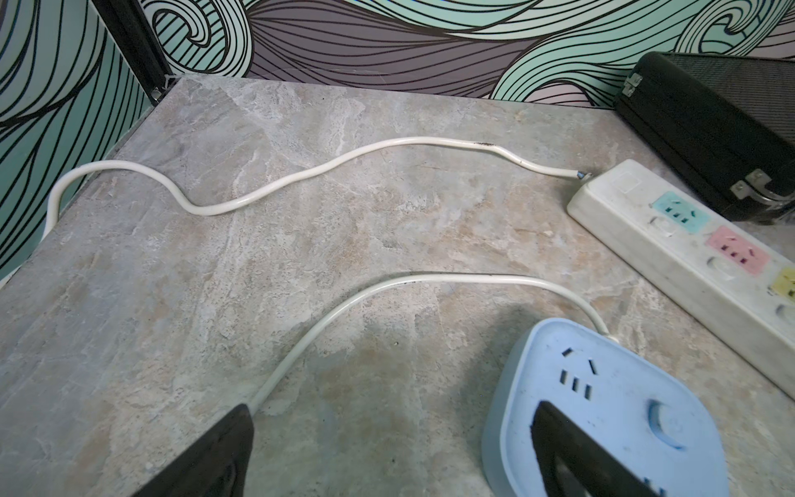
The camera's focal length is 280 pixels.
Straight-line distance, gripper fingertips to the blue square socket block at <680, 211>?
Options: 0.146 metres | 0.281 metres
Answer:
0.281 metres
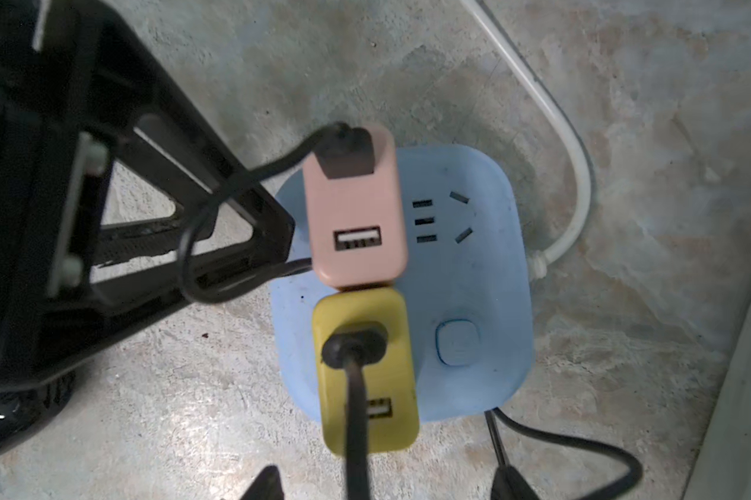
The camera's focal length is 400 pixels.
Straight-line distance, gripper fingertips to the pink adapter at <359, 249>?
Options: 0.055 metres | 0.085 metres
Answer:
0.055 metres
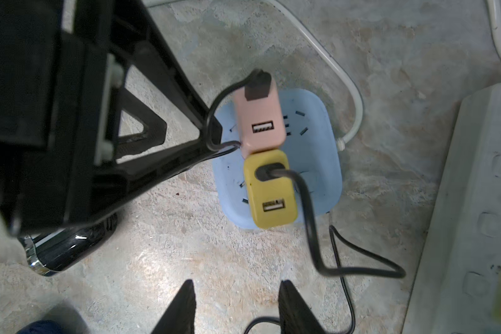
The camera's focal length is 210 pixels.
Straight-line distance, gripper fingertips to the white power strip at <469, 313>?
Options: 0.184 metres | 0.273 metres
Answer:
0.184 metres
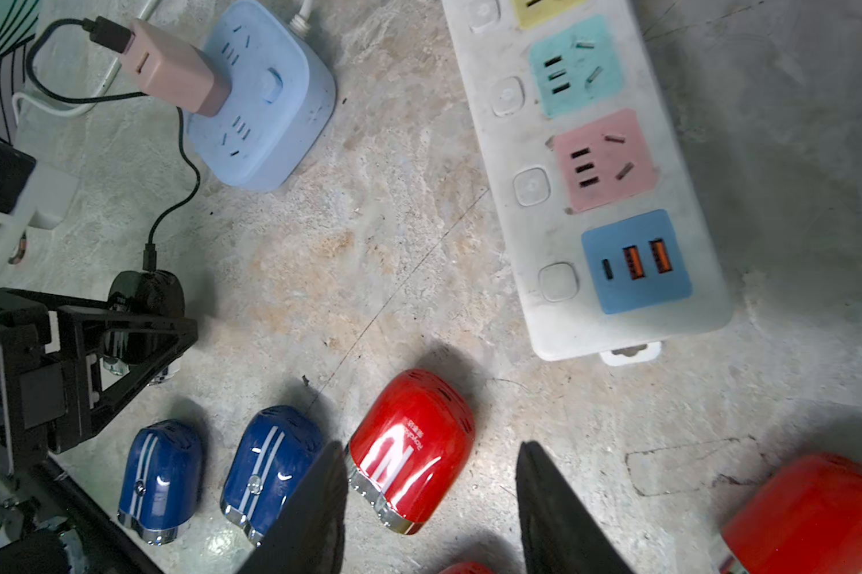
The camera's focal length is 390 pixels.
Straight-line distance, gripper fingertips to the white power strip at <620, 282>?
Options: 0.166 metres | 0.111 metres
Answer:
0.111 metres
